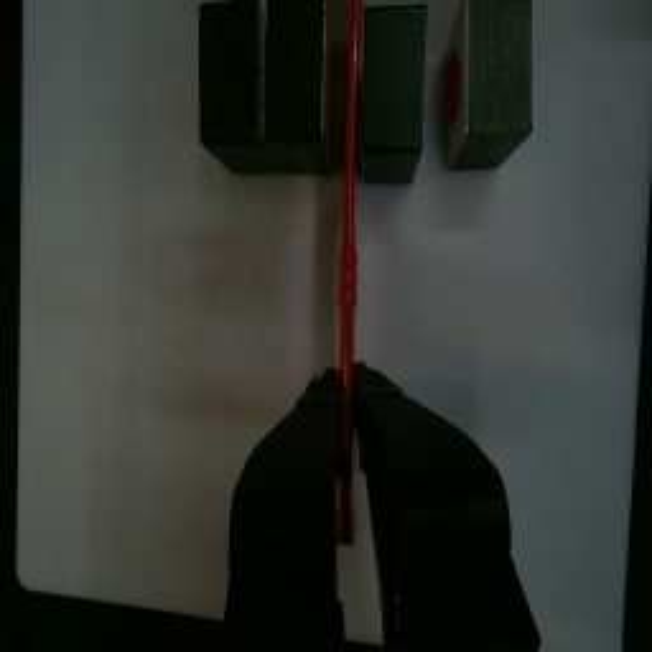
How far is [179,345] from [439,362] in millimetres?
100

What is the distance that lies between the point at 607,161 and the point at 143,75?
0.173 metres

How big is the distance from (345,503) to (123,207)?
121 mm

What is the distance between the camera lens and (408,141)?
0.115m

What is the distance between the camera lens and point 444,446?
82mm

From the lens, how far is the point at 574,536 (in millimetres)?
144

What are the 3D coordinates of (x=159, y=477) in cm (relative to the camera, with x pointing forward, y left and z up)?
(16.0, 6.9, -4.6)

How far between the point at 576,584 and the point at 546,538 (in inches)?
0.66

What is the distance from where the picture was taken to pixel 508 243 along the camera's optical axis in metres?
0.143

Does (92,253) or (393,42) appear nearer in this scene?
(393,42)

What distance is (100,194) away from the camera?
0.158m

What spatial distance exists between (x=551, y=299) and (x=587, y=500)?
57 mm

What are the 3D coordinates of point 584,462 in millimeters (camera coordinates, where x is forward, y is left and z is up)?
(143, -93, -37)

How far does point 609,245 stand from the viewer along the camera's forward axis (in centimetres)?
13.9

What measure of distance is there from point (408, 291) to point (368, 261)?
0.68 inches

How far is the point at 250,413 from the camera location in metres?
0.155

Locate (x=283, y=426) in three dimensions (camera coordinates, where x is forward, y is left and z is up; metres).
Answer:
(0.094, 0.011, -0.018)

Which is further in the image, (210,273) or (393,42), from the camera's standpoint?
(210,273)

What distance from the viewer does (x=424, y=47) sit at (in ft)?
0.372

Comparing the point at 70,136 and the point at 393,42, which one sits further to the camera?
the point at 70,136

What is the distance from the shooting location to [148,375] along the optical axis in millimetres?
159
